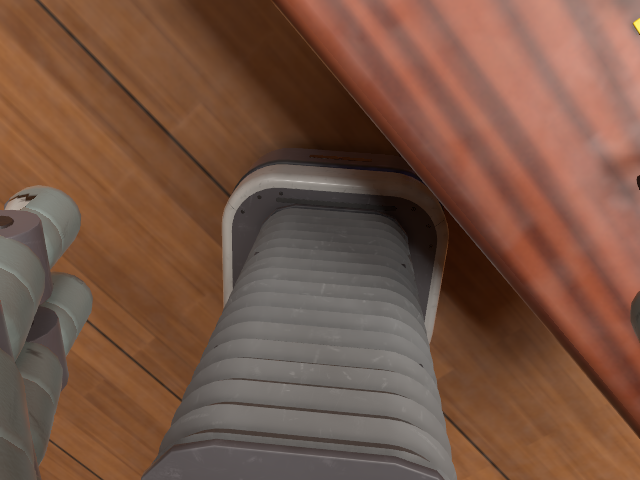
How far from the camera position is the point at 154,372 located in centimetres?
158.4

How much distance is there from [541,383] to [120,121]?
1342mm

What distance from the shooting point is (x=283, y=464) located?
463mm

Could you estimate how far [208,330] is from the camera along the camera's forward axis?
59.31 inches

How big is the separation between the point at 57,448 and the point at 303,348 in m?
1.533

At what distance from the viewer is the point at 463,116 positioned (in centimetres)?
45.0

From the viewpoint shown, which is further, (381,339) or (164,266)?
(164,266)

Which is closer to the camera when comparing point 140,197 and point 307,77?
point 307,77

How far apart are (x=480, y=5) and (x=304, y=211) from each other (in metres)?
0.651

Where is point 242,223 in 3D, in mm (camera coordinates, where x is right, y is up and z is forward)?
(-160, 34, 1081)

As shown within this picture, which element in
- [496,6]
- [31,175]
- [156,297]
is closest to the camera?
[496,6]

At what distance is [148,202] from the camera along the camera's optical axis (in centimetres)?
135.6

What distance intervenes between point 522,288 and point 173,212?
1033mm

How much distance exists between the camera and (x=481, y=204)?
481 mm

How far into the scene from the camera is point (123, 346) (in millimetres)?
1552

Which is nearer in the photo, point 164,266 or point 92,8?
point 92,8

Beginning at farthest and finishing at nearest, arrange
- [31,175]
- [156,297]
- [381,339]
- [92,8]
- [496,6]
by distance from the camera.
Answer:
[156,297] → [31,175] → [92,8] → [381,339] → [496,6]

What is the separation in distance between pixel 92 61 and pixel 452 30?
1.051 metres

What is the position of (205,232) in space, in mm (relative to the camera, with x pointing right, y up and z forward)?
(-303, 20, 1379)

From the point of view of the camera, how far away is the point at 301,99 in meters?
1.220

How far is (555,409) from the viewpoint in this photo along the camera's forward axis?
153.1 cm

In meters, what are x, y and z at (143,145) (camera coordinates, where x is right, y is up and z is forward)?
(-0.438, 0.234, 1.294)

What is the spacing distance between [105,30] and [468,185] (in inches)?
40.99
